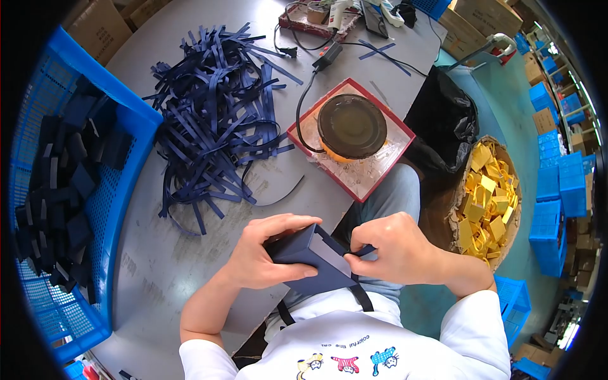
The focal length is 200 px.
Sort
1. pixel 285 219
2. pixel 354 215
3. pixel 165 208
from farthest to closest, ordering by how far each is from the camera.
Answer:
pixel 354 215 → pixel 165 208 → pixel 285 219

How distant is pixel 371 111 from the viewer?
11.84 inches

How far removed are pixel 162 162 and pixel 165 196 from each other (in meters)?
0.076

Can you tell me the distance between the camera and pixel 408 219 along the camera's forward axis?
20.5cm

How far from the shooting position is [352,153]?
0.963ft

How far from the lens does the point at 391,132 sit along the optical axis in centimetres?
38.3

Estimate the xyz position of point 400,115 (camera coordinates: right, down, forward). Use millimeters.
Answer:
(201, -180, 392)

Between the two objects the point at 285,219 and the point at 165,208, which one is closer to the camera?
the point at 285,219

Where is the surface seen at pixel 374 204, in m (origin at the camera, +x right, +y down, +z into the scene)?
(0.159, 0.026, 0.485)

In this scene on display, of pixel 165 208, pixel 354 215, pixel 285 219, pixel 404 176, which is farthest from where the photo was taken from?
pixel 354 215

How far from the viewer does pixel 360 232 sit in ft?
0.680

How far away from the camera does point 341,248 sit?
23.8 cm

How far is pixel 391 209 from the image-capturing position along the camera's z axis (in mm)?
444

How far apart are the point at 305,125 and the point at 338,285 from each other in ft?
0.953

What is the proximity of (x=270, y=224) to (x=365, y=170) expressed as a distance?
236 mm

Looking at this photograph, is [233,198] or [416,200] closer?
[233,198]

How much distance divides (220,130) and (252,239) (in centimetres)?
26.7

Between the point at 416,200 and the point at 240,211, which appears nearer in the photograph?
the point at 240,211

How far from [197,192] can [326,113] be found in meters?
0.274

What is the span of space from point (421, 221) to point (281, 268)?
873mm

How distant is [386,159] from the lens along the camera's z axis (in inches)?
14.65

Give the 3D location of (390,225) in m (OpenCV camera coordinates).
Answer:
(0.079, 0.032, 0.187)

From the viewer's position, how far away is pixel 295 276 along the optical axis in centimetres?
19.5
